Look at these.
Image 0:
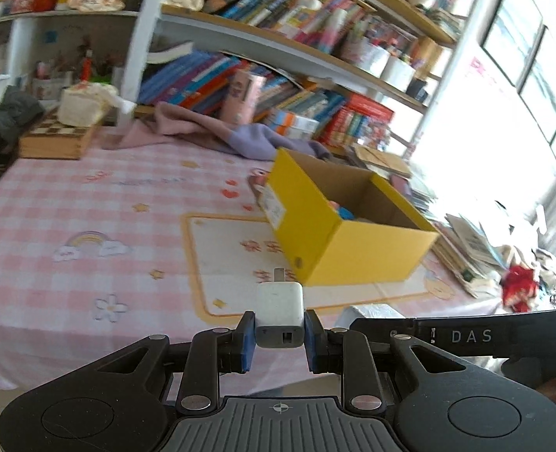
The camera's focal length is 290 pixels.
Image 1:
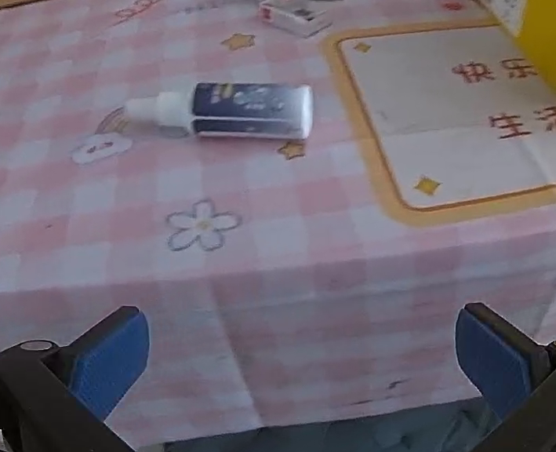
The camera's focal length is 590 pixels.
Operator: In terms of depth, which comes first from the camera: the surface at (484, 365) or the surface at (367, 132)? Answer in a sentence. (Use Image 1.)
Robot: Of the two, the surface at (484, 365) and the surface at (367, 132), the one nearest the camera is the surface at (484, 365).
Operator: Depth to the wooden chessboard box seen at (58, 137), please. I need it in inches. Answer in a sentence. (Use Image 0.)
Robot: Measured from the camera, the wooden chessboard box seen at (58, 137) is 16.4 inches away.
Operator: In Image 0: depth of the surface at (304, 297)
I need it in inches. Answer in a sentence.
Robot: By my estimate, the surface at (304, 297) is 15.2 inches from the camera.
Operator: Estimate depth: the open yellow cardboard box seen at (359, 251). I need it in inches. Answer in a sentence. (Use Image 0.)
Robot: The open yellow cardboard box seen at (359, 251) is at a depth of 15.4 inches.
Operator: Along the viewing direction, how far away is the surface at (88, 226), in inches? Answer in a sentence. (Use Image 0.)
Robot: The distance from the camera to the surface at (88, 226) is 13.5 inches.
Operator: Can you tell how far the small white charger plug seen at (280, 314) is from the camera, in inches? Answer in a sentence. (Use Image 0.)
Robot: Measured from the camera, the small white charger plug seen at (280, 314) is 4.8 inches away.
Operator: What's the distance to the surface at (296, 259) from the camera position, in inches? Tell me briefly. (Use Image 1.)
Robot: The surface at (296, 259) is at a depth of 11.7 inches.
